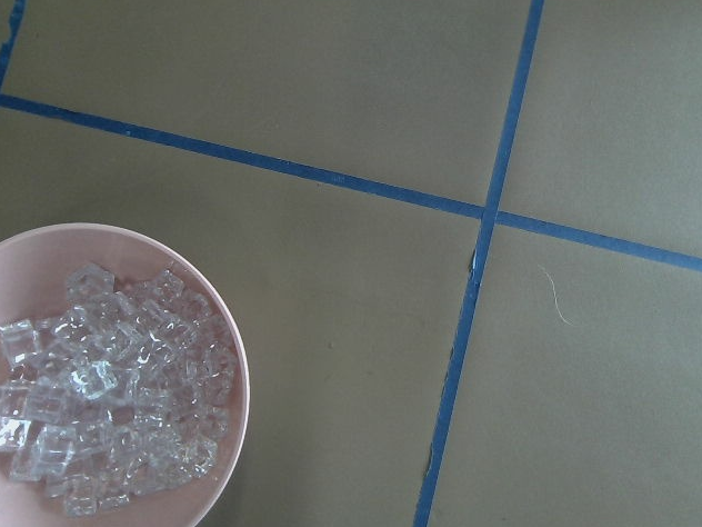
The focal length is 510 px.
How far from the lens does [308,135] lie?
0.405 metres

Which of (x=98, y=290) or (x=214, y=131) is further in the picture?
(x=214, y=131)

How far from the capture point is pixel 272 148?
1.326 ft

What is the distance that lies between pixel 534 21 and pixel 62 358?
434mm

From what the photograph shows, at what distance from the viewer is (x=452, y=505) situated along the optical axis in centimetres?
38.7

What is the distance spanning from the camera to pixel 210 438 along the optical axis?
0.349 meters

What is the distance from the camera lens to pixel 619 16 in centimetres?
41.2

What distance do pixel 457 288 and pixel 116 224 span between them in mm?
269

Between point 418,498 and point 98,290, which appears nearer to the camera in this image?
point 98,290

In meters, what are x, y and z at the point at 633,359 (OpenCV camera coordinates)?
(0.217, 0.074, 0.394)

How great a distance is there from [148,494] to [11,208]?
242 mm

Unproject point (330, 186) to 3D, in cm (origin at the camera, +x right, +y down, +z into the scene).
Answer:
(-1.6, -6.1, 40.2)

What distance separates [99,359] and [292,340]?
133 millimetres

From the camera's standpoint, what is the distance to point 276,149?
0.404 meters

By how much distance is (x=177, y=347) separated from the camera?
0.352 metres

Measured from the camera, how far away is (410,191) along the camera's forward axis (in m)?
0.402

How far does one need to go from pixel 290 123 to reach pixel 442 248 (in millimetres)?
155

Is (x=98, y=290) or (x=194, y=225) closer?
(x=98, y=290)

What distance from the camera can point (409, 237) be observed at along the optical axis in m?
0.400

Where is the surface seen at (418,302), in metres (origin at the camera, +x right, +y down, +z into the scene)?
(0.052, 0.030, 0.396)

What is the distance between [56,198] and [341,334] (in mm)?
247
